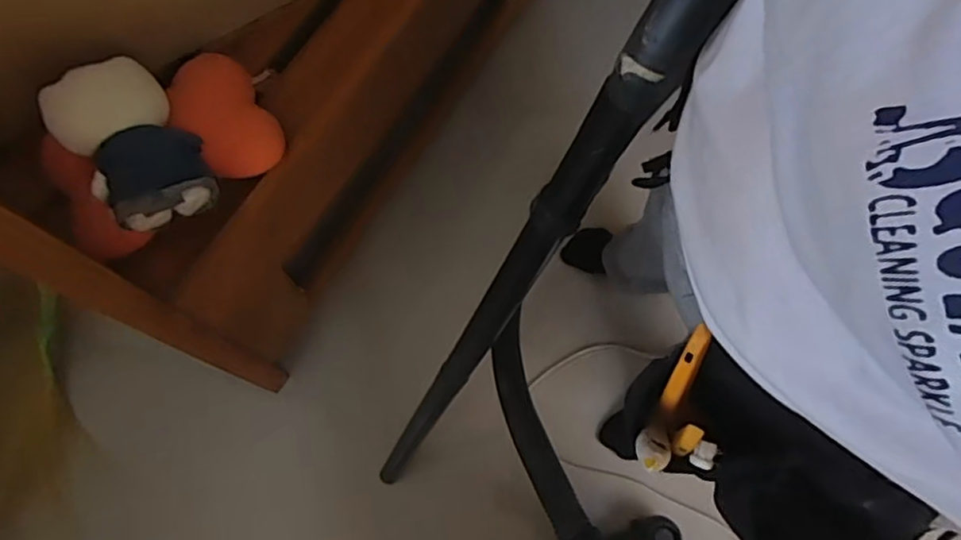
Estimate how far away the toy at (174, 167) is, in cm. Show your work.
Endpoints: (56, 187), (249, 75)
Real span ≈ 26.6 cm
Span in pixels = √((249 − 56)² + (187 − 75)²) = 223 px
Focal length ≈ 630 px
Distance = focal length × real span ÷ span in pixels = 630 × 26.6 ÷ 223 = 75.1 cm
